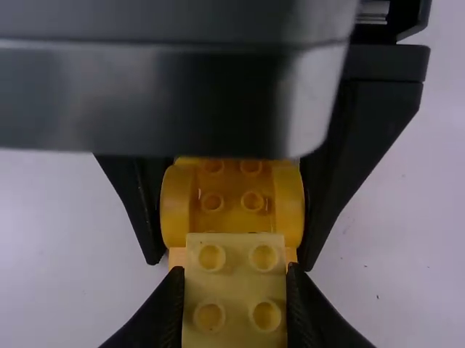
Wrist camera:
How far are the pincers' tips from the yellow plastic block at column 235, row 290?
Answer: Estimated at 0.9 cm.
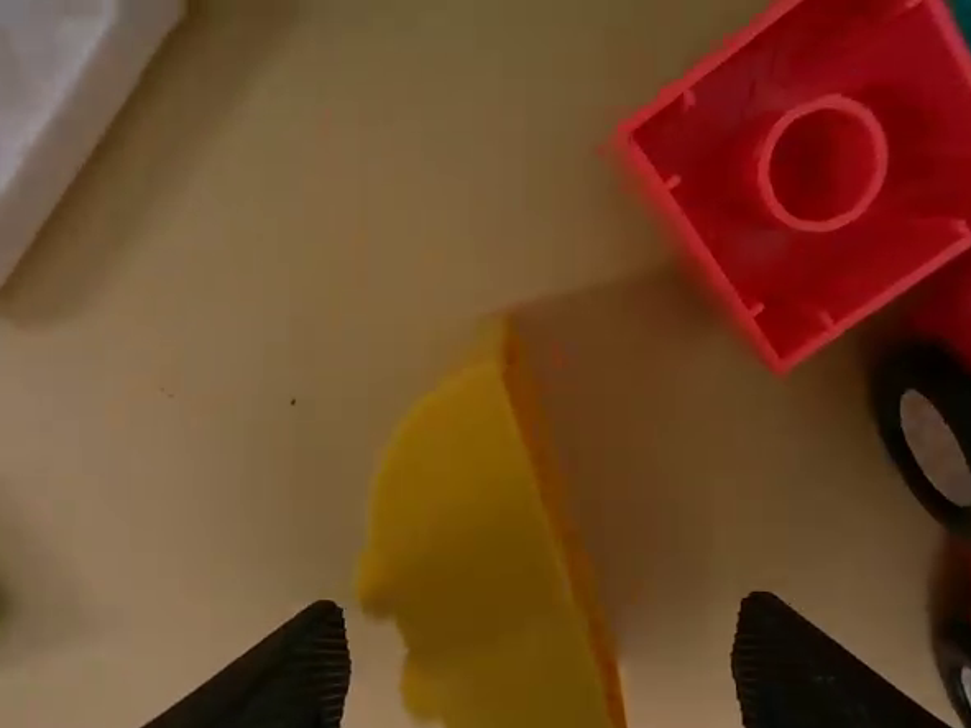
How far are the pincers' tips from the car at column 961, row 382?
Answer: Estimated at 6.5 cm.
